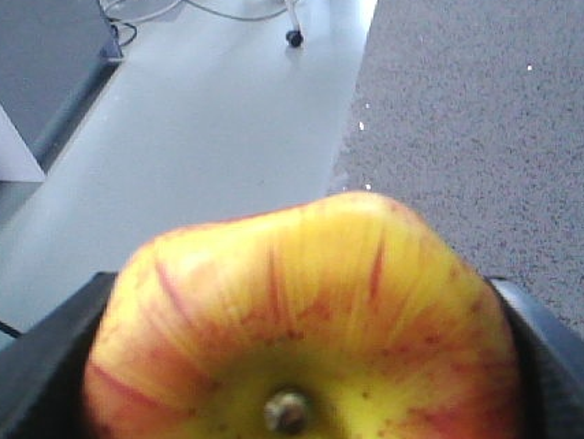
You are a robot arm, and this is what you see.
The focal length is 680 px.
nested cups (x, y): no nested cups in this image
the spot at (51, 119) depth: 2.1 meters
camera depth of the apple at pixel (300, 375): 0.1 meters
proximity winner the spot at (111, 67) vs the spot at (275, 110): the spot at (275, 110)
